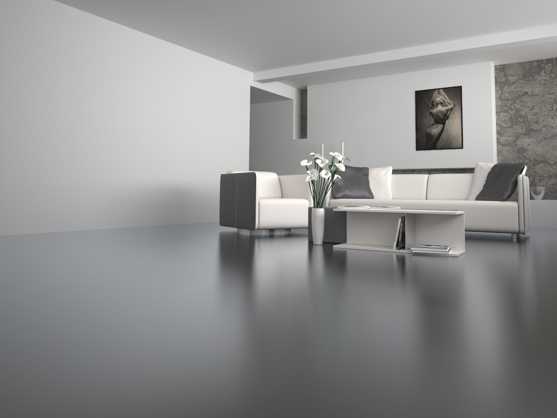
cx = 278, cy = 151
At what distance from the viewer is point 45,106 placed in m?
5.08

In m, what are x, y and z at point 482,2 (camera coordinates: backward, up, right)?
(-5.15, 1.60, 2.19)

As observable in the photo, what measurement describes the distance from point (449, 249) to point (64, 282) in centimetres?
263

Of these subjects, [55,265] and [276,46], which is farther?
[276,46]

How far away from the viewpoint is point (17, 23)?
486 centimetres

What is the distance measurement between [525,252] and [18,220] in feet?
15.3

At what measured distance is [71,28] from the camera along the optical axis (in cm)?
537

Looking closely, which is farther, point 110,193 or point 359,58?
point 359,58

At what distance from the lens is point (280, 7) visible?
210 inches

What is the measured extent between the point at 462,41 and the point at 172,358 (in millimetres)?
6101

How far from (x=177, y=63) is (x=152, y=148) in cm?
130

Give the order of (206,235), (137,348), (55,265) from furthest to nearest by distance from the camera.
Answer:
1. (206,235)
2. (55,265)
3. (137,348)

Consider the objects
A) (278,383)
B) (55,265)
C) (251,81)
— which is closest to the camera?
(278,383)

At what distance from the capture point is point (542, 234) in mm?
5554

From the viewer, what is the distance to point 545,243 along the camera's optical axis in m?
4.46

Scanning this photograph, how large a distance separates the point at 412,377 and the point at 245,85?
714cm

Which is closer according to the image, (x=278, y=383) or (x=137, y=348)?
(x=278, y=383)

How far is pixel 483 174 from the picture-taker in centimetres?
557

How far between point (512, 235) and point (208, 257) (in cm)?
338

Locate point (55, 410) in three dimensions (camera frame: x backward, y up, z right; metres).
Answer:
(-0.95, -0.51, -0.44)

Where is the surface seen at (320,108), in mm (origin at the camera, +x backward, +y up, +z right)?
(-8968, 813, 789)

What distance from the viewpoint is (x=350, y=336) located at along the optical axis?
4.80 ft

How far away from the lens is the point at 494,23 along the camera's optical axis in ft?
18.9
